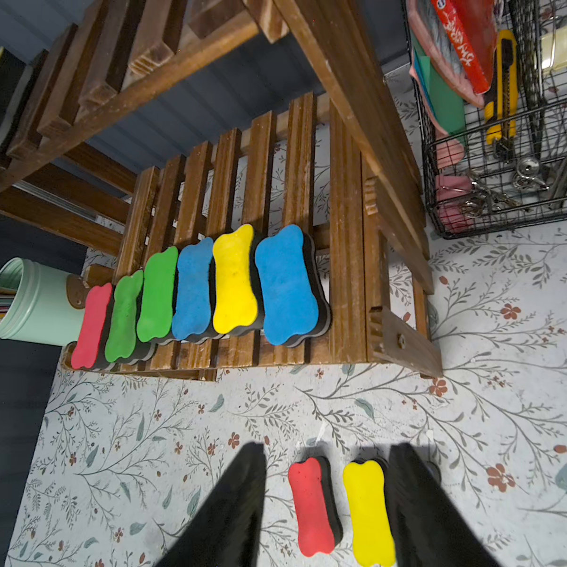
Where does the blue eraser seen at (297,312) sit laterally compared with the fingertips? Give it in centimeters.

Left: 2.0 centimeters.

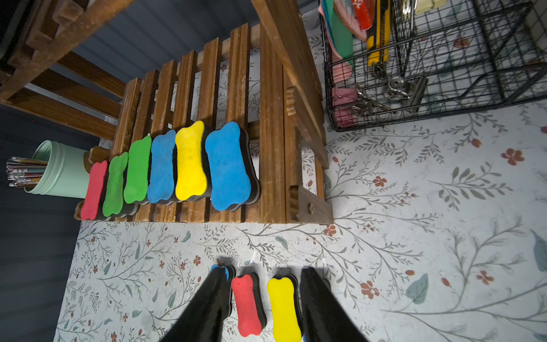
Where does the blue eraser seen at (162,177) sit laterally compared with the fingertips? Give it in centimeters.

Left: 10.7 centimeters.

